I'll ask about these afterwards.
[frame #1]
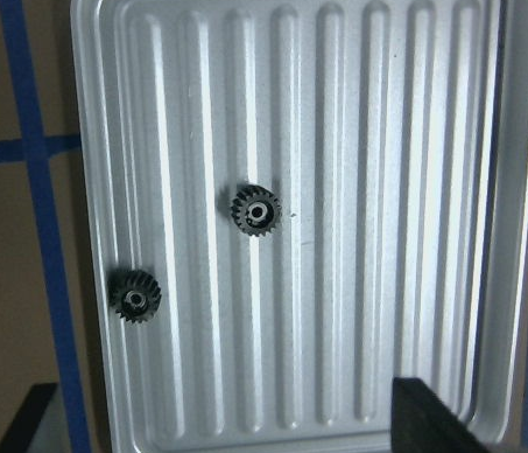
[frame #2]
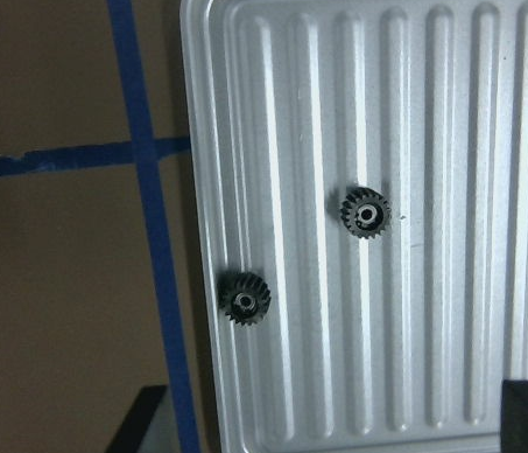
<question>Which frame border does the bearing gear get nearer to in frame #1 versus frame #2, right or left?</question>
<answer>left</answer>
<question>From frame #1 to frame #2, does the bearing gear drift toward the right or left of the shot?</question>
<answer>right</answer>
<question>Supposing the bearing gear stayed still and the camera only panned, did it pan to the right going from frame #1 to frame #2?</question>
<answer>no</answer>
